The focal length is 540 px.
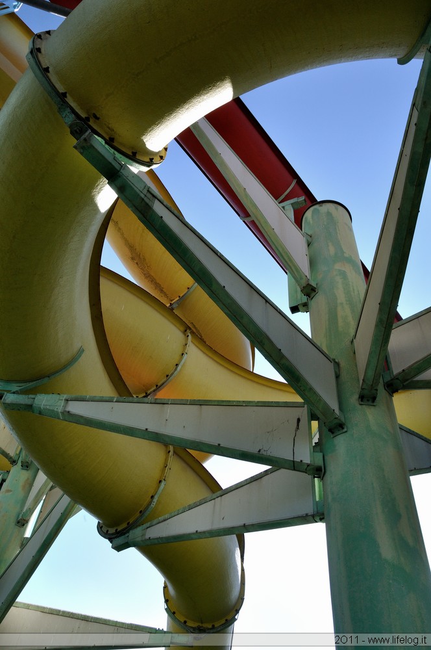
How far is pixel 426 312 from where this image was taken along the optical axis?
3299mm

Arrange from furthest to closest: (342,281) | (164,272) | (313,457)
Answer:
(164,272), (342,281), (313,457)

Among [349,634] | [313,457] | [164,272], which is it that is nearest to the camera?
[349,634]

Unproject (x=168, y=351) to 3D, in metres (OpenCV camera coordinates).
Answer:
(-0.55, 0.31, 6.30)

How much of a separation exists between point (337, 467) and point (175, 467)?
2.26m

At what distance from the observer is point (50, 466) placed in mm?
3932

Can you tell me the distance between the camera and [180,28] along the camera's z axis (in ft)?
8.46

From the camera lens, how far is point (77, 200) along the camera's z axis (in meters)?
3.02

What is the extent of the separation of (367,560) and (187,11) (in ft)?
8.70

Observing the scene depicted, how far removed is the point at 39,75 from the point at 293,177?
13.8 ft

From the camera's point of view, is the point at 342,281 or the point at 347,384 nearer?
the point at 347,384

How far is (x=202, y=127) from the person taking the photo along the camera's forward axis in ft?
16.7

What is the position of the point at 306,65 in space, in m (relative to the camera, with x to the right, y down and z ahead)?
(0.48, -1.39, 2.89)

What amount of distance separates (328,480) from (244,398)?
3.98 meters

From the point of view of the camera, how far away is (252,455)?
2857 mm

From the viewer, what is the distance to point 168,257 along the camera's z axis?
8.35m

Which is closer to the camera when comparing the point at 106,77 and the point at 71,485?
the point at 106,77

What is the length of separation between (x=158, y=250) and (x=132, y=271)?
0.73 m

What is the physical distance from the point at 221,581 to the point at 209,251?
148 inches

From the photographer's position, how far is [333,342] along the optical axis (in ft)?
11.2

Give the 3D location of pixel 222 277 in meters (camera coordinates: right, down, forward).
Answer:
(0.03, -0.24, 2.77)

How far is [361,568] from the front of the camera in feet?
7.80
